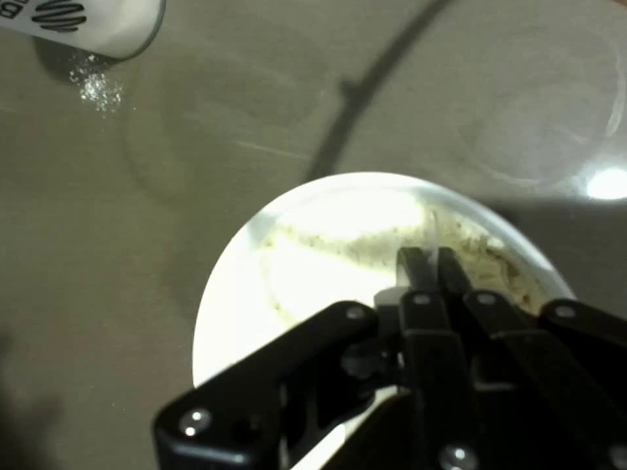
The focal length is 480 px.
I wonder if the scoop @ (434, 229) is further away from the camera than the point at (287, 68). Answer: no
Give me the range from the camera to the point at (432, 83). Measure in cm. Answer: about 22.7 cm
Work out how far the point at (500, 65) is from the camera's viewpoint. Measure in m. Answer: about 0.212 m
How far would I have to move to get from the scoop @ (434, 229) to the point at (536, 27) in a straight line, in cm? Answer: about 10.6 cm
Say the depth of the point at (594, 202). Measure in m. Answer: about 0.195 m
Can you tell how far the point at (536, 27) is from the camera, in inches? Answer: about 8.0 in
